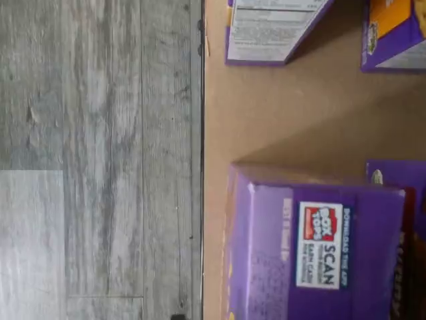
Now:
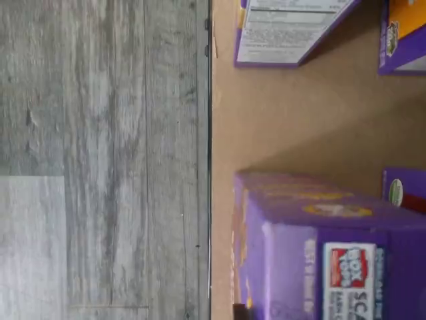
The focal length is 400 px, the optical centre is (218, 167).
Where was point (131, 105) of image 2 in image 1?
[128, 101]
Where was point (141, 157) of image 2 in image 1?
[137, 151]
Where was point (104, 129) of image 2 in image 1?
[101, 125]
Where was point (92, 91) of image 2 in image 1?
[90, 88]
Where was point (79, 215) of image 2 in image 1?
[77, 207]
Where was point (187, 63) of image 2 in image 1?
[181, 61]
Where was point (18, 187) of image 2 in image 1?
[19, 180]
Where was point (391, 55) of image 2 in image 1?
[371, 53]
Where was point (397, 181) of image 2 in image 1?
[377, 171]
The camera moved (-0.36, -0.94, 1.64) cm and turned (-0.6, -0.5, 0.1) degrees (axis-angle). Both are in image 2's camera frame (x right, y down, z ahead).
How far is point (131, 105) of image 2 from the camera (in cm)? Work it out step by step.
In image 1: (128, 101)
Lens distortion: small
Without the rotation = (128, 101) rotated by (0.6, 0.5, -0.1) degrees = (131, 97)
Disparity in y = 97 - 105 = -8 px, too small to triangulate
Depth ≈ 36.8 cm
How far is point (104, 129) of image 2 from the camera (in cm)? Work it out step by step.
In image 1: (101, 125)
Lens distortion: small
Without the rotation = (101, 125) rotated by (0.6, 0.5, -0.1) degrees = (105, 121)
Disparity in y = 121 - 129 = -8 px, too small to triangulate
Depth ≈ 36.9 cm
